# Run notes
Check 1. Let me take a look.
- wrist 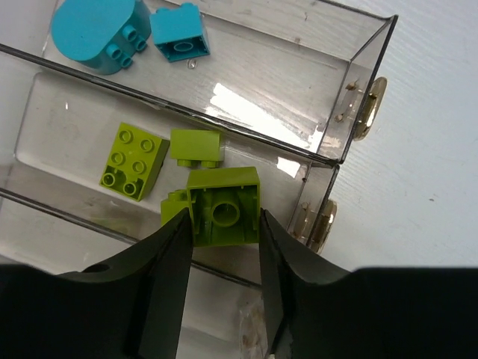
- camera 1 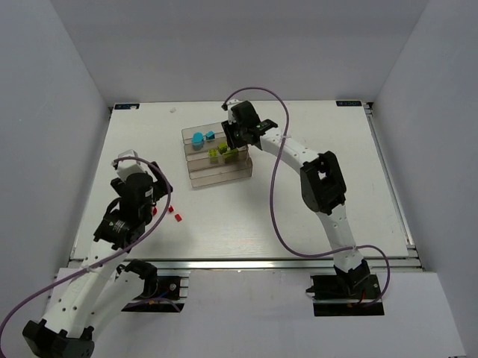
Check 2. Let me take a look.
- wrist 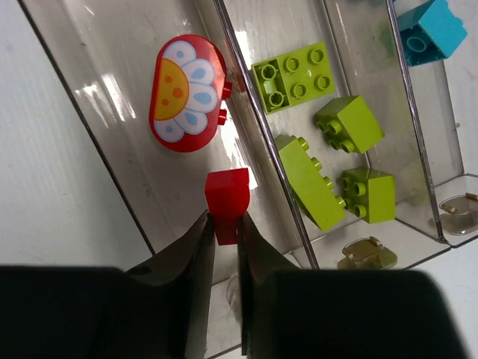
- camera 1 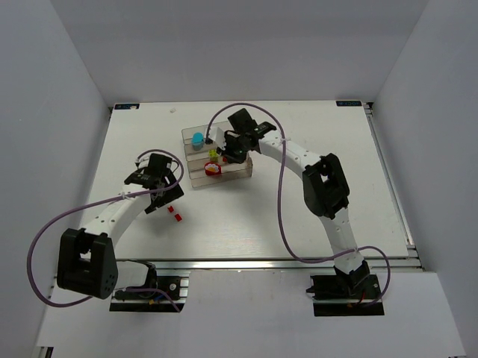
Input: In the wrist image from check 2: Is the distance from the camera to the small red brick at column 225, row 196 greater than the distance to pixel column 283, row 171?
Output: No.
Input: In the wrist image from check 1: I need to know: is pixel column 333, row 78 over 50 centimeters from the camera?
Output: No.
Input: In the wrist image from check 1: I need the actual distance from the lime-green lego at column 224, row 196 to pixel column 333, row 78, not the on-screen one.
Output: Best guess: 13.3 centimeters.
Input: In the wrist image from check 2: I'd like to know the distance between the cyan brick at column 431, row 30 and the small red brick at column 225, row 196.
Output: I'd say 16.1 centimeters.
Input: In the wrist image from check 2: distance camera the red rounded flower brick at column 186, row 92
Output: Depth: 16.0 centimeters.
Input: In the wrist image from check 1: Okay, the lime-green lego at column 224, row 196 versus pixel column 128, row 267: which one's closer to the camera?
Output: It looks like pixel column 128, row 267 is nearer.
